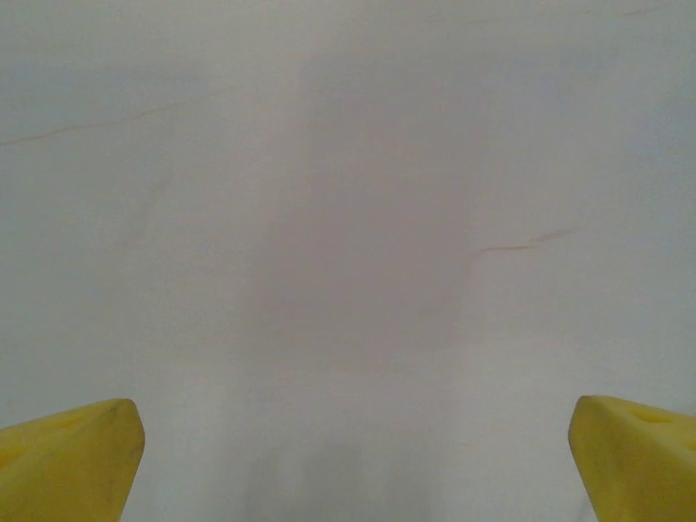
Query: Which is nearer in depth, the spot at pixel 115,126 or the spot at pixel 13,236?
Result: The spot at pixel 115,126 and the spot at pixel 13,236 differ in depth, and the closer of them is the spot at pixel 13,236.
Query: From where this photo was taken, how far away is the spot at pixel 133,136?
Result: The spot at pixel 133,136 lies at roughly 11.9 inches from the camera.
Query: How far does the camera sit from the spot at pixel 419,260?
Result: The distance from the camera to the spot at pixel 419,260 is 10.5 inches.
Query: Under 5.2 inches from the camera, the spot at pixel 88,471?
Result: yes
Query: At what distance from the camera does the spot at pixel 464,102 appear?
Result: The distance between the lens and the spot at pixel 464,102 is 12.9 inches.
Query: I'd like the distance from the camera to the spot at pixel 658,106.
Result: From where the picture was taken, the spot at pixel 658,106 is about 13.2 inches away.
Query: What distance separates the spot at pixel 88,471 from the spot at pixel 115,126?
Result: The actual distance between the spot at pixel 88,471 and the spot at pixel 115,126 is close to 11.5 inches.
